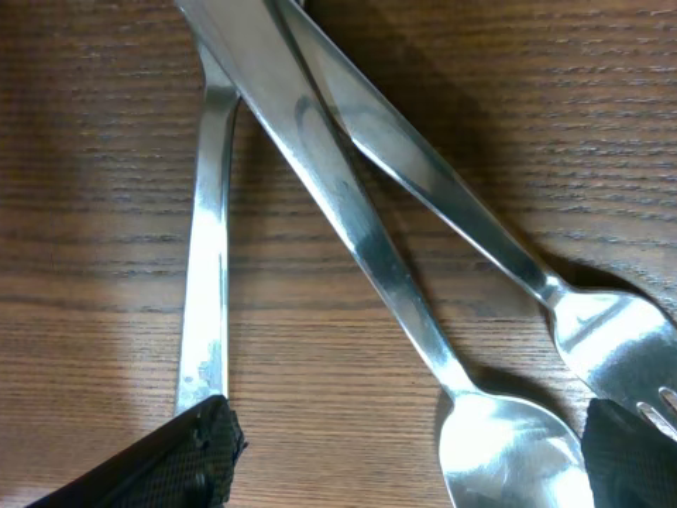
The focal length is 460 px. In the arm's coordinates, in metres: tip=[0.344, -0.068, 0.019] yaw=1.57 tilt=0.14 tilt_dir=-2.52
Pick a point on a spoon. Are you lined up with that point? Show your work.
Spoon: at (509, 446)
Where the gripper would land: (414, 351)
Gap right in the picture ≈ 0.027 m
Gap up in the picture ≈ -0.028 m
Picture right, in the arm's axes = (cos(yaw), sin(yaw)) = (cos(1.57), sin(1.57)) = (0.001, 1.000)
Picture up, in the arm's axes = (-sin(yaw), cos(yaw)) = (-1.000, 0.001)
Move = gap right × picture right + gap up × picture up = 0.027 × (0.001, 1.000) + (-0.028) × (-1.000, 0.001) = (0.028, 0.027) m
New position = tip + move = (0.344, -0.068) + (0.028, 0.027) = (0.372, -0.041) m
Distance to move = √(0.028² + 0.027²) = 0.039 m
Lined up (within 0.02 m)? 0.039 ≥ 0.02, so no
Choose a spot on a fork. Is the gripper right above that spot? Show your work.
Fork: at (625, 347)
Where the gripper would land: (414, 351)
Gap right in the picture ≈ 0.053 m
Gap up in the picture ≈ 0.004 m
Picture right, in the arm's axes = (cos(yaw), sin(yaw)) = (cos(1.57), sin(1.57)) = (0.001, 1.000)
Picture up, in the arm's axes = (-sin(yaw), cos(yaw)) = (-1.000, 0.001)
Move = gap right × picture right + gap up × picture up = 0.053 × (0.001, 1.000) + 0.004 × (-1.000, 0.001) = (-0.004, 0.053) m
New position = tip + move = (0.344, -0.068) + (-0.004, 0.053) = (0.340, -0.015) m
Distance to move = √((-0.004)² + 0.053²) = 0.053 m
Lined up (within 0.02 m)? 0.053 ≥ 0.02, so no
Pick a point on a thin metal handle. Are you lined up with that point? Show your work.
Thin metal handle: at (387, 138)
Where the gripper would land: (414, 351)
Gap right in the picture ≈ -0.007 m
Gap up in the picture ≈ 0.055 m
Picture right, in the arm's axes = (cos(yaw), sin(yaw)) = (cos(1.57), sin(1.57)) = (0.001, 1.000)
Picture up, in the arm's axes = (-sin(yaw), cos(yaw)) = (-1.000, 0.001)
Move = gap right × picture right + gap up × picture up = -0.007 × (0.001, 1.000) + 0.055 × (-1.000, 0.001) = (-0.055, -0.007) m
New position = tip + move = (0.344, -0.068) + (-0.055, -0.007) = (0.289, -0.075) m
Distance to move = √((-0.055)² + (-0.007)²) = 0.055 m
Lined up (within 0.02 m)? 0.055 ≥ 0.02, so no
